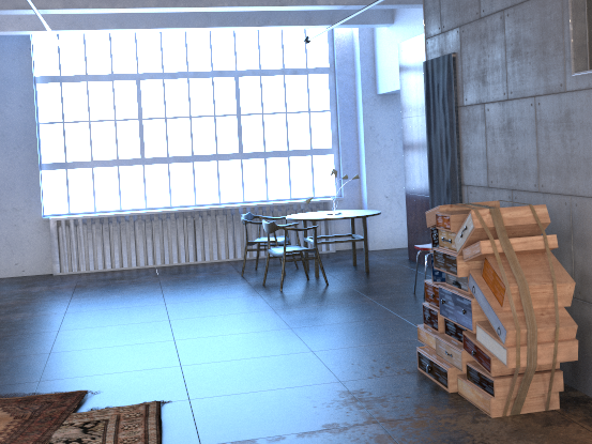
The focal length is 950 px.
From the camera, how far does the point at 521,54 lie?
685cm

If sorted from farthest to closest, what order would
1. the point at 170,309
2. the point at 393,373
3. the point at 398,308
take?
the point at 170,309, the point at 398,308, the point at 393,373

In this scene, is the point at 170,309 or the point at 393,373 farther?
the point at 170,309

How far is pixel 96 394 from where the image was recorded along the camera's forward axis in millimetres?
7242

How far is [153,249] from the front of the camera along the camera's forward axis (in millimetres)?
15045

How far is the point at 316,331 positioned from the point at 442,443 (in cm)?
359

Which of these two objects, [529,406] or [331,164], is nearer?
[529,406]

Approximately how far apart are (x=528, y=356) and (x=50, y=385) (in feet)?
12.6

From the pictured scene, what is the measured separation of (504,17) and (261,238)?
7.06 metres

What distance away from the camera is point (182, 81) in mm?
15047

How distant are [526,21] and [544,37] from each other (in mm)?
330

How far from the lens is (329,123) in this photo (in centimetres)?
1549

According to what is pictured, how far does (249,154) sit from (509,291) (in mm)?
9935

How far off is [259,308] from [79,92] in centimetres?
598

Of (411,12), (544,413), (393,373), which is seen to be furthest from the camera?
(411,12)

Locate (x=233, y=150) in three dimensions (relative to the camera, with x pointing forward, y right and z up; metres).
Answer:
(15.26, -0.98, 1.15)

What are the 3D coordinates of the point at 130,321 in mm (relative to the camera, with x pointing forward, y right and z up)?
(10225, -1730, -1040)

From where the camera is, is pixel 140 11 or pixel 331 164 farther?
pixel 331 164

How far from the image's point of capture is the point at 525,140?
691cm

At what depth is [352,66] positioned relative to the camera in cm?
1537

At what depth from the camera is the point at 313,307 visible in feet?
33.8

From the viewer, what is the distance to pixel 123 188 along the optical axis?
15.0 meters

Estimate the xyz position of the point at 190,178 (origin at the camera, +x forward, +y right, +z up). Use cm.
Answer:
(1517, -166, 70)
